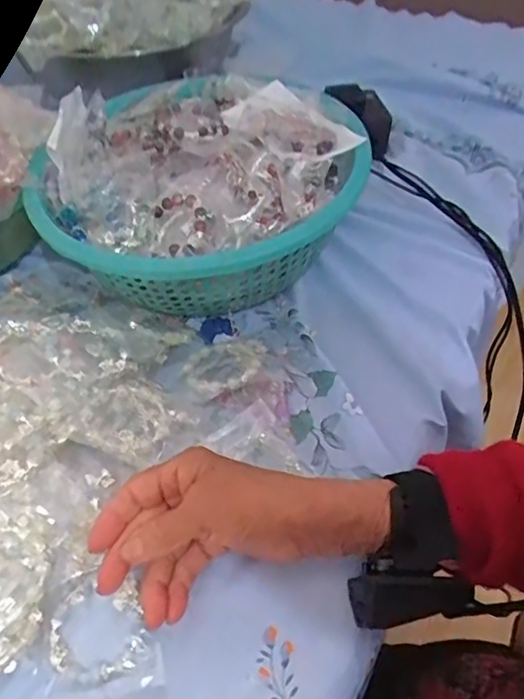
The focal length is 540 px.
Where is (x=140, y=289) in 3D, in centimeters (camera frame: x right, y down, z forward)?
(-9.9, -4.9, 44.1)

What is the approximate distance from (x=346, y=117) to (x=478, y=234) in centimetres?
16.9

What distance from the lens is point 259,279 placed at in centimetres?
44.3

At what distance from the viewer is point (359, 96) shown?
628 mm

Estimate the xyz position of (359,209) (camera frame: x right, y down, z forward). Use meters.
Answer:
(0.101, -0.145, 0.558)

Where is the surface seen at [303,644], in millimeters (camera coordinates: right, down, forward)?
(25, 176, 322)

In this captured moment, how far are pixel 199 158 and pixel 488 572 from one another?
1.213ft

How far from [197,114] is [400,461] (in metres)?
0.359

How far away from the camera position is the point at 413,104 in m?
0.714

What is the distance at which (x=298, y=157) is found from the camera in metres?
0.454

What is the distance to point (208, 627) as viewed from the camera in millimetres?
329

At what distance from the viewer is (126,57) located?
63.0 centimetres

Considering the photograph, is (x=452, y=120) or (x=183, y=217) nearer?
(x=183, y=217)

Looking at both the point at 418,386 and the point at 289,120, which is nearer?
the point at 418,386

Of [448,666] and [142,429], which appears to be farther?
[448,666]

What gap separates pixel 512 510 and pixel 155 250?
12.11 inches

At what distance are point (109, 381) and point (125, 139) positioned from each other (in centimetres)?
22.2

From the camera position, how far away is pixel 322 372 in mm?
435

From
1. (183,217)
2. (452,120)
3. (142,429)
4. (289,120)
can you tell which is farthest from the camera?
(452,120)

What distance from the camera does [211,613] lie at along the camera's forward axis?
0.333 m

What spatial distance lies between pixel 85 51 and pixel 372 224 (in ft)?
1.252

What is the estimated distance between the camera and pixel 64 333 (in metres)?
0.432

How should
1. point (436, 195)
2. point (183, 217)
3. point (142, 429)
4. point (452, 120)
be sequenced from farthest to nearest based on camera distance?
point (452, 120) > point (436, 195) > point (183, 217) > point (142, 429)
